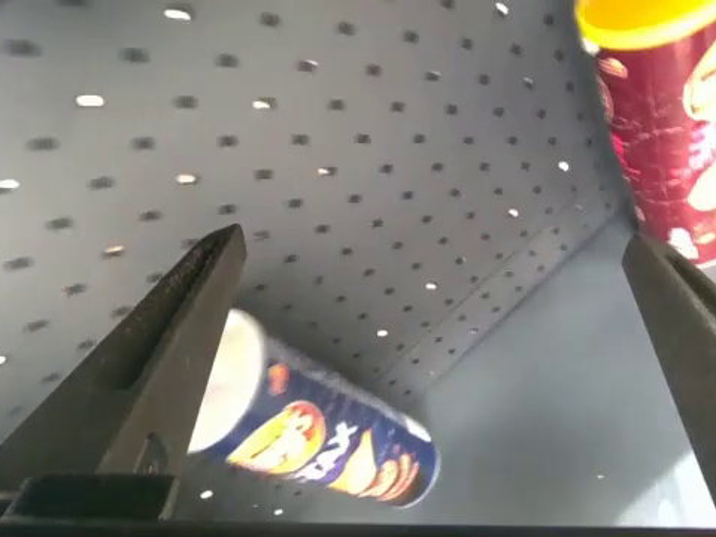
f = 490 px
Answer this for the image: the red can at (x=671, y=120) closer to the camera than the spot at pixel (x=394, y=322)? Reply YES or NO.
YES.

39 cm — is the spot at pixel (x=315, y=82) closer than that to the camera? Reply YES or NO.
YES.

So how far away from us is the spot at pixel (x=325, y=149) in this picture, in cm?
Approx. 25.1 cm.

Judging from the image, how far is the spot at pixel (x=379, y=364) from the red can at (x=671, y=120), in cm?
Approx. 23.9 cm.

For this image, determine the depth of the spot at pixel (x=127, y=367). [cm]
Approx. 8.6 cm.

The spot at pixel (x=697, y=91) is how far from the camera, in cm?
Approx. 22.1 cm.

